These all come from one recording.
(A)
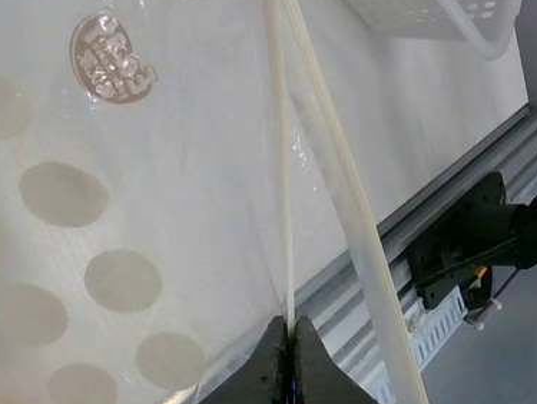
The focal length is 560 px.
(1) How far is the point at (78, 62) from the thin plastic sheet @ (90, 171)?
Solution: The distance is about 58 millimeters.
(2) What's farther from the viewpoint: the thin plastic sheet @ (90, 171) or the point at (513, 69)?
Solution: The point at (513, 69) lies farther out.
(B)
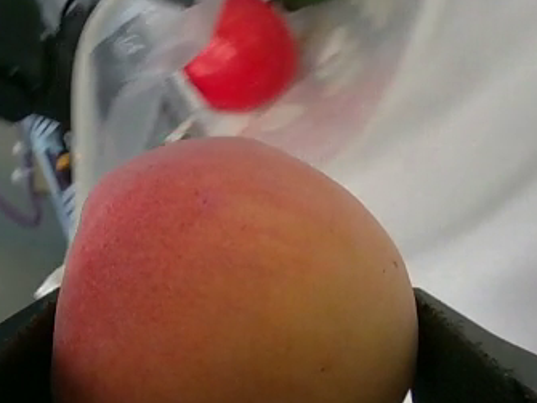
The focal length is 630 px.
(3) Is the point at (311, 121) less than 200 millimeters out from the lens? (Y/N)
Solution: N
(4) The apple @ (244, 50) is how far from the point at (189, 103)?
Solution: About 90 millimeters.
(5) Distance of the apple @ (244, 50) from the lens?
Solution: Roughly 405 millimeters from the viewpoint.
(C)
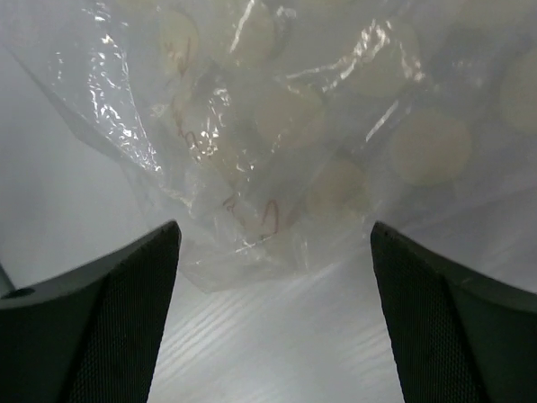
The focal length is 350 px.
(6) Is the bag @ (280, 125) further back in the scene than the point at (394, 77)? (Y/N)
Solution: Y
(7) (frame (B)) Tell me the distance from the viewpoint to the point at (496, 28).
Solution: Looks like 359 millimeters.
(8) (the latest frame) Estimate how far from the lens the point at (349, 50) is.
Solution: Estimated at 149 millimeters.
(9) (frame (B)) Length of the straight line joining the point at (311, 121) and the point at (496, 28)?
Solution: Roughly 124 millimeters in a straight line.
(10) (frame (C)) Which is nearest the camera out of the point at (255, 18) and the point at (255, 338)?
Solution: the point at (255, 18)
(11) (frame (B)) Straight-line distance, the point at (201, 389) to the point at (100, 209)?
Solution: That's roughly 39 millimeters.
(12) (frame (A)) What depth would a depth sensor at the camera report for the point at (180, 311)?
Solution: Close to 360 millimeters.
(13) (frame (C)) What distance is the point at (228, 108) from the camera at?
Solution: Around 177 millimeters.
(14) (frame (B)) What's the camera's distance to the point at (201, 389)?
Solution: I'd estimate 101 millimeters.
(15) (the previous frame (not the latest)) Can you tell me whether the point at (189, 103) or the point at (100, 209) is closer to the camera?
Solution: The point at (100, 209) is closer.
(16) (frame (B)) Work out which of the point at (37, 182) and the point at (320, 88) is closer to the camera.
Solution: The nearer one is the point at (320, 88).
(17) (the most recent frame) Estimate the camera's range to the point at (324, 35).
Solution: I'd say 153 millimeters.
